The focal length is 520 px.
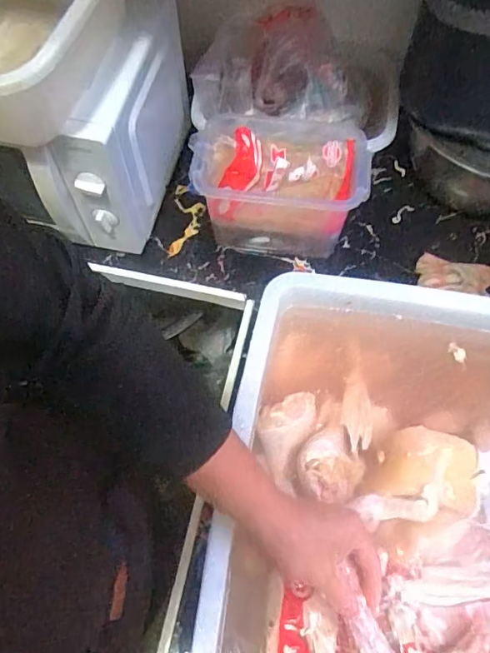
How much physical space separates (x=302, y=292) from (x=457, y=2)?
1.160 ft

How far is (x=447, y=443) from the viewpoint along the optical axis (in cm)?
54.2

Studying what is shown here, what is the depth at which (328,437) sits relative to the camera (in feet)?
1.844

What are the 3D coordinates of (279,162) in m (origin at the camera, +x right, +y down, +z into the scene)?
(0.046, -0.219, 0.699)

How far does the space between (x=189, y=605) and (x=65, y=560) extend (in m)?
0.256

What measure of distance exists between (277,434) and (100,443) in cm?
22.1

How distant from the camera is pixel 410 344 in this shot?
61.0cm

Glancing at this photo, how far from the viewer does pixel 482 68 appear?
607mm

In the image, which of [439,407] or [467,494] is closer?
[467,494]

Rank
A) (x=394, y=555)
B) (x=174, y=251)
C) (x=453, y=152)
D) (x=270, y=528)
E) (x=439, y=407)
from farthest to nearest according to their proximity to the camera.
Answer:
1. (x=174, y=251)
2. (x=453, y=152)
3. (x=439, y=407)
4. (x=394, y=555)
5. (x=270, y=528)

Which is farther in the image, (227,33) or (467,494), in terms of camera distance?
(227,33)

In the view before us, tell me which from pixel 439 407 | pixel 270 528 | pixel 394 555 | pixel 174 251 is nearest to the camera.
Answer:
pixel 270 528

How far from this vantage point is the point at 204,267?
0.786 m

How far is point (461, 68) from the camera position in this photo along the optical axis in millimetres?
621

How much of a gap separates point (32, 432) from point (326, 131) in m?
0.550

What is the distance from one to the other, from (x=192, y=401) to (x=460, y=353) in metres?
0.328

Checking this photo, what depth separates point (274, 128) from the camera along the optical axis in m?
0.713

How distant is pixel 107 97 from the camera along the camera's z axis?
1.984ft

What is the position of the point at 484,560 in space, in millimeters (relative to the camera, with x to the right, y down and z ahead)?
(228, 222, 495)

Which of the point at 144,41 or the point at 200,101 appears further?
the point at 200,101

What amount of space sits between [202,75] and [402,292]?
0.406 metres

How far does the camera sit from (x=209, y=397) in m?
0.451

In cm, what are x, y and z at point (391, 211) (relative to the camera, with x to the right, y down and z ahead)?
(22.8, -17.9, 81.4)
